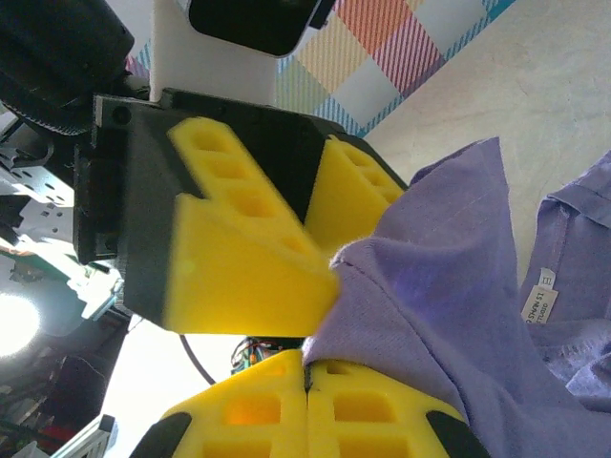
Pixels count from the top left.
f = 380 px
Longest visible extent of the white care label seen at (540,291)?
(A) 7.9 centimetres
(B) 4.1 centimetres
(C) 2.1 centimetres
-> B
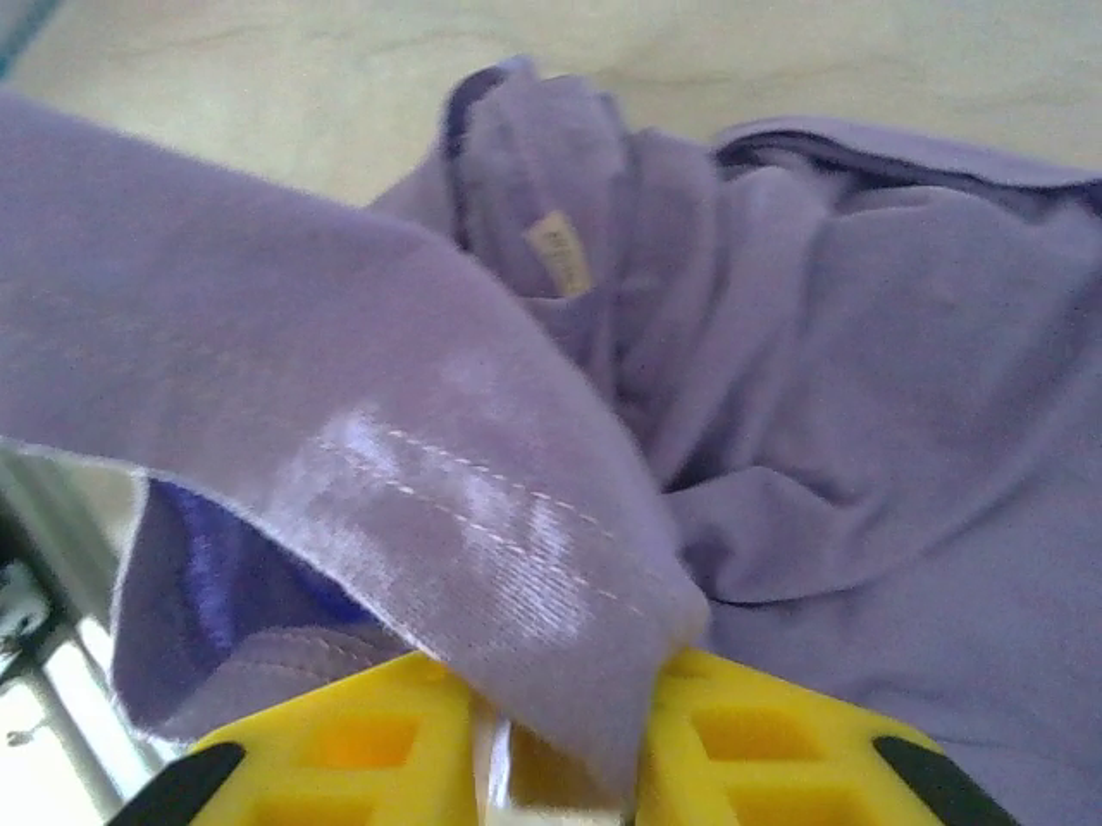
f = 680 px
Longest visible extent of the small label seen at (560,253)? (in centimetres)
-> 3.3 centimetres
